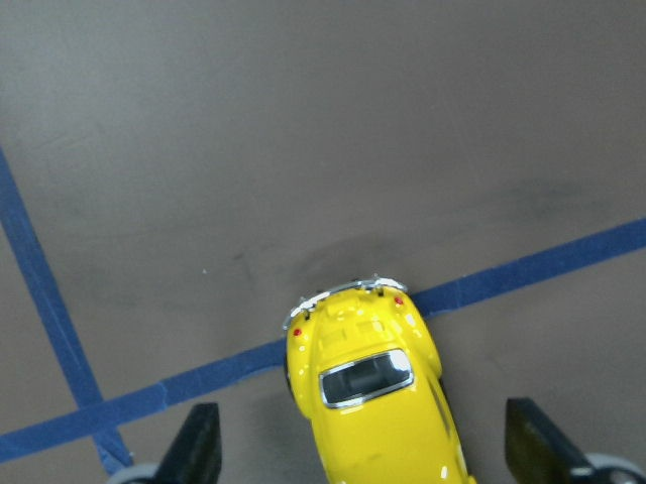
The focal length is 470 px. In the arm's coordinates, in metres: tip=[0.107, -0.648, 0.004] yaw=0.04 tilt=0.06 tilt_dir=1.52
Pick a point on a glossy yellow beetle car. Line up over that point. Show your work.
Glossy yellow beetle car: pixel (373, 413)
Going straight down, the gripper lands at: (359, 410)
Offset right in the picture ≈ 0.001 m
Offset up in the picture ≈ 0.012 m
Picture right, in the arm's axes = (cos(yaw), sin(yaw)) = (cos(0.04), sin(0.04)) = (0.999, 0.040)
Picture up, in the arm's axes = (-sin(yaw), cos(yaw)) = (-0.040, 0.999)
Move = offset right × picture right + offset up × picture up = 0.001 × (0.999, 0.040) + 0.012 × (-0.040, 0.999) = (0.001, 0.012) m
Goal = tip + move = (0.107, -0.648) + (0.001, 0.012) = (0.108, -0.636) m
Length of the move = √(0.001² + 0.012²) = 0.012 m
Already lined up (within 0.02 m)? 0.012 < 0.02, so yes
